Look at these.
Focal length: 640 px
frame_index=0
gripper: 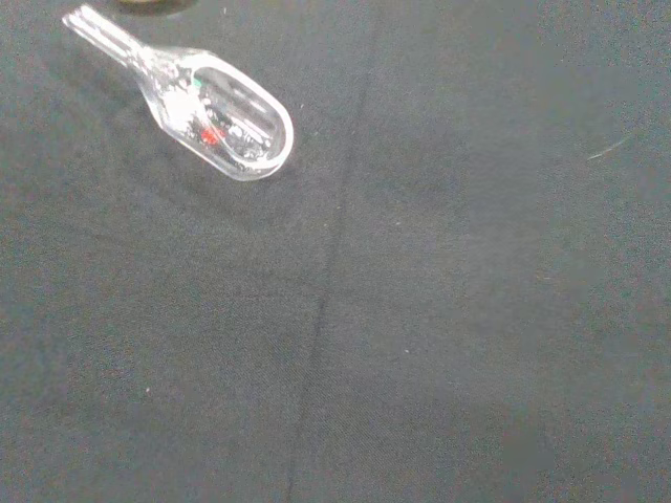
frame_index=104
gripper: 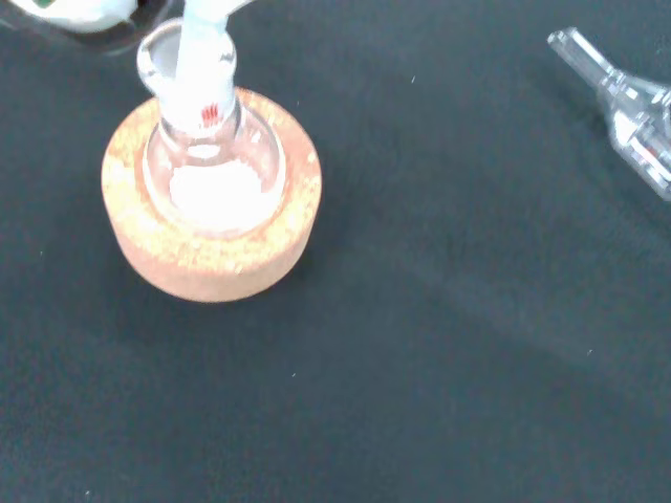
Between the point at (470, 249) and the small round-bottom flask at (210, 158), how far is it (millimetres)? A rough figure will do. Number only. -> 123
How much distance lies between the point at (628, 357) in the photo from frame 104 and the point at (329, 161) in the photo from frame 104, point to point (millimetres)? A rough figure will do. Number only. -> 152
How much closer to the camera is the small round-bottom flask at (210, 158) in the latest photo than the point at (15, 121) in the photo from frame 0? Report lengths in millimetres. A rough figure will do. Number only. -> 38
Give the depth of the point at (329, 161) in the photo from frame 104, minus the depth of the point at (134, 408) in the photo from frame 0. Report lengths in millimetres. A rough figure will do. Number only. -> 66
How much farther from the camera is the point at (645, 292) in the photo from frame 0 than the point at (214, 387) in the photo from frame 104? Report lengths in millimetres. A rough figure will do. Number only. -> 62
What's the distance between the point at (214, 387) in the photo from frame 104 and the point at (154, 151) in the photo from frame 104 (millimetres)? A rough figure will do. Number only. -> 88
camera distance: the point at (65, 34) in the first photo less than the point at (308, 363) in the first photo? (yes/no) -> No.
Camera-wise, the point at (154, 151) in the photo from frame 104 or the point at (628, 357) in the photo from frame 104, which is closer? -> point at (154, 151) in the photo from frame 104
